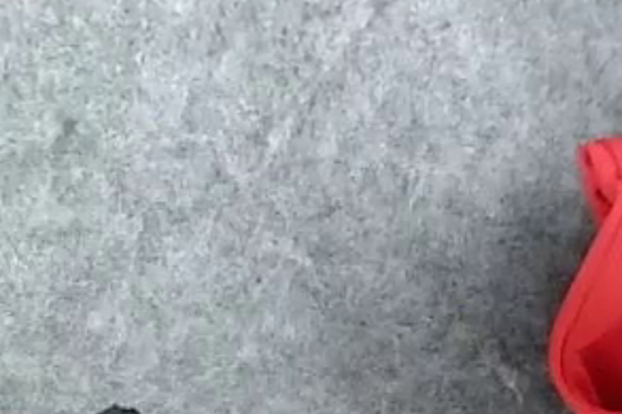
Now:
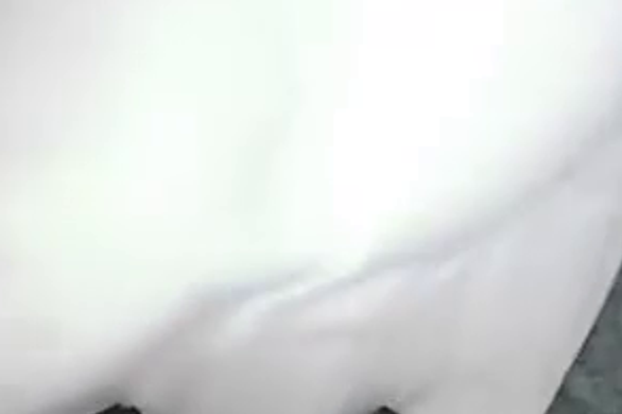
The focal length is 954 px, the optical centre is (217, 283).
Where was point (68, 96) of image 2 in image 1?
out of view
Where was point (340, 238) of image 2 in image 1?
out of view
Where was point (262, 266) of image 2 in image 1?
out of view
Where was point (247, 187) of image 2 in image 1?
out of view
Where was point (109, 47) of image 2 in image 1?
out of view
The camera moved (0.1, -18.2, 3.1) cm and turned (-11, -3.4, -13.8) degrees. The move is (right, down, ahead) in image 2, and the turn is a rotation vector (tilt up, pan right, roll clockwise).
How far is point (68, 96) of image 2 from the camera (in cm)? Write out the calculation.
Match in image 1: out of view, so can't triangulate
Estimated depth ≈ 11.2 cm
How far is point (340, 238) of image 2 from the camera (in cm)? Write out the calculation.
Match in image 1: out of view, so can't triangulate
Estimated depth ≈ 11.6 cm
